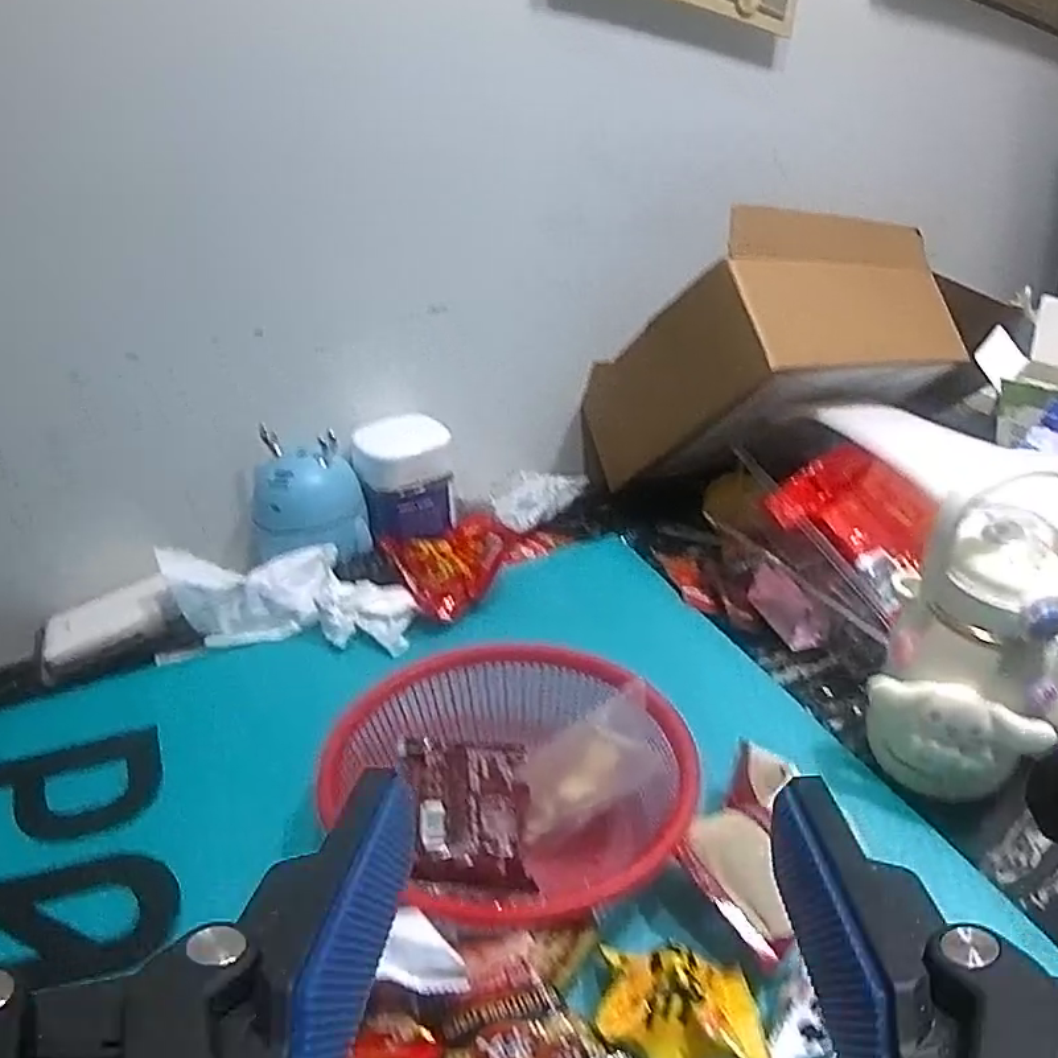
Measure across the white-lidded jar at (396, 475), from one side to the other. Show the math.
Actual span ≈ 6.9 cm
Edges: (360, 476), (452, 475)
Span in pixels = sqrt((452 - 360)^2 + (476 - 475)^2) = 92 px
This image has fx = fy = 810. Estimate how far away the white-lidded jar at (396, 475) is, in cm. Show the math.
Distance = focal length * actual span / span in pixels = 810 * 6.9 / 92 = 60.8 cm
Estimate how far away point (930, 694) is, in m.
0.373
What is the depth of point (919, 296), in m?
0.590
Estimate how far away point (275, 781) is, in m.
0.429
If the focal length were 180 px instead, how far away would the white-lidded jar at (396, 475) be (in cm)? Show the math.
Distance = focal length * actual span / span in pixels = 180 * 6.9 / 92 = 13.5 cm
